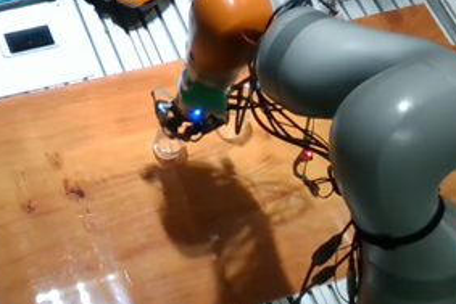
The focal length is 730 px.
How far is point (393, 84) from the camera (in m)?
0.783
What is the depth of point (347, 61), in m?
0.889
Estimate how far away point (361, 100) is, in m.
0.788
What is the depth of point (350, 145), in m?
0.780
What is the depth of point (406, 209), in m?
0.800
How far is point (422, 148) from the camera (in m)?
0.759
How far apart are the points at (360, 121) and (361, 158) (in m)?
0.039
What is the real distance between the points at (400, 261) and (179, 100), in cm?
57.7
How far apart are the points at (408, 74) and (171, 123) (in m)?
0.661
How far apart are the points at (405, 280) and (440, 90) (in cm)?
23.8
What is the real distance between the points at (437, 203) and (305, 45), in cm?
25.2
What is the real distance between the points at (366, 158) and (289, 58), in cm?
21.2
